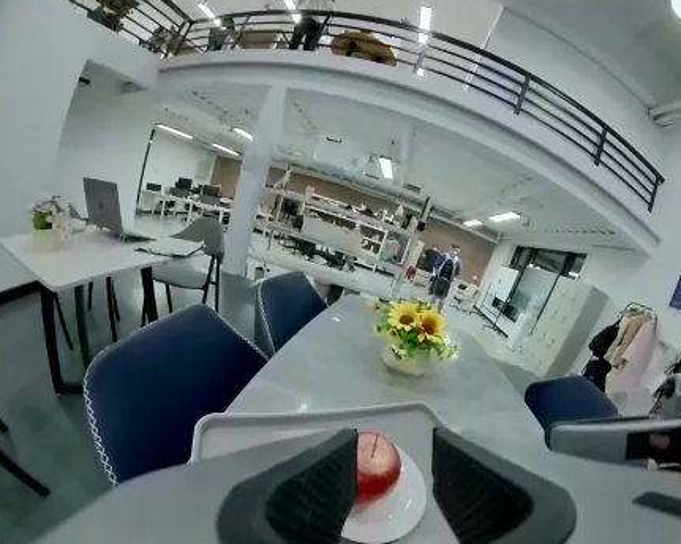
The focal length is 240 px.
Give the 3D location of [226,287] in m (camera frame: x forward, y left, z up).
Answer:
(2.780, 1.331, -0.144)

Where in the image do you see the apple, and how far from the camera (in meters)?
(375,464), 0.191 meters

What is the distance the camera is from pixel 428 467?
10.21 inches

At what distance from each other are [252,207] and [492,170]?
3.335 m

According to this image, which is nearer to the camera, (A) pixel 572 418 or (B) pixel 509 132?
(A) pixel 572 418

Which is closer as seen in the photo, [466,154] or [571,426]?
[571,426]

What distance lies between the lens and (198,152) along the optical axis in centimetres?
543.4

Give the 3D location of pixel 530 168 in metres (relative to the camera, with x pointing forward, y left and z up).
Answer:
(2.129, -2.036, 1.283)

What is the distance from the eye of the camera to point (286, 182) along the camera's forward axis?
304.0 cm

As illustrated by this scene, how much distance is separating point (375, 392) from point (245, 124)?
546.3 centimetres

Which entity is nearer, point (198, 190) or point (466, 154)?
point (466, 154)

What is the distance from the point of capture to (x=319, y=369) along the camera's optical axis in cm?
48.3

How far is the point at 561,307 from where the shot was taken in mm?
2952

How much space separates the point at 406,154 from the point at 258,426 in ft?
13.840

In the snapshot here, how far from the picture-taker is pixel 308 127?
4134 millimetres

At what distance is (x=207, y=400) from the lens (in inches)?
14.58

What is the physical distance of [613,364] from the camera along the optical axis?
154.8 cm

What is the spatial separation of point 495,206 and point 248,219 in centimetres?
439.0
